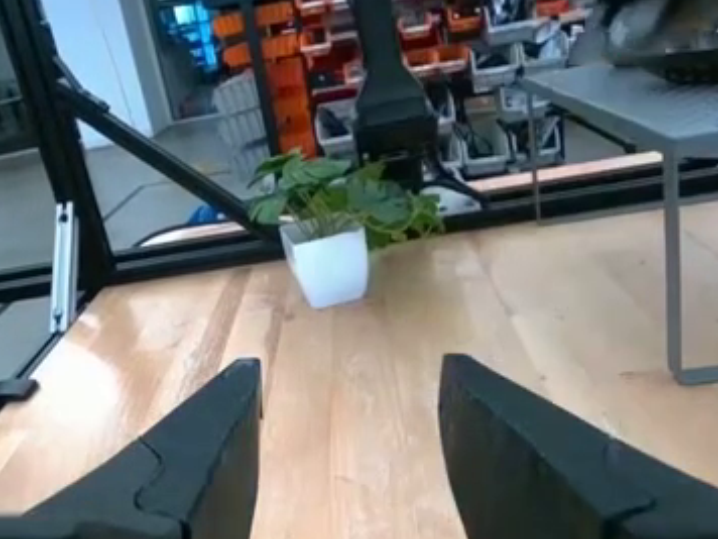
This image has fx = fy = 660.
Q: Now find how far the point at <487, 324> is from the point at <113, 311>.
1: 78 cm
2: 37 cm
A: 2
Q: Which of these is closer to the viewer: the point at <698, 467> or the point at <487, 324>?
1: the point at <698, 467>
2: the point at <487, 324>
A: 1
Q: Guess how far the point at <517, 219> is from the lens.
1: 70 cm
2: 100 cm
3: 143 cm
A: 1
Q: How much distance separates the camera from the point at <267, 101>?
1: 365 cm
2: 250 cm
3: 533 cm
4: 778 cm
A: 2
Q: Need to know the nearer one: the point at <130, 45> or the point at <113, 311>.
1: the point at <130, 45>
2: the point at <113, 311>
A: 2
